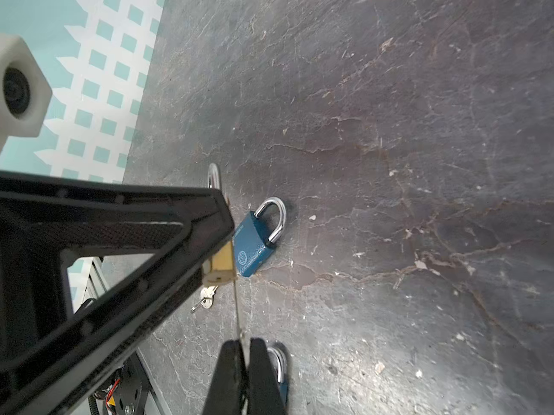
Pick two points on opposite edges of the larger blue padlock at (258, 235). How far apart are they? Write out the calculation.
Real span ≈ 3.5 cm
Opposite edges: (241, 221), (274, 248)
Span in pixels = sqrt((274 - 241)^2 + (248 - 221)^2) = 43 px
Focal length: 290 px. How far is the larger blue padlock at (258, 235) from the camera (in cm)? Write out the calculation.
Depth = focal length * real span / span in pixels = 290 * 3.5 / 43 = 23.6 cm
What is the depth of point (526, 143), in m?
0.121
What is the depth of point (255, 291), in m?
0.230
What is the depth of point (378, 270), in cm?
15.8
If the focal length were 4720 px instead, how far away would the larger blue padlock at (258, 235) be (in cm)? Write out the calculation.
Depth = focal length * real span / span in pixels = 4720 * 3.5 / 43 = 384.2 cm
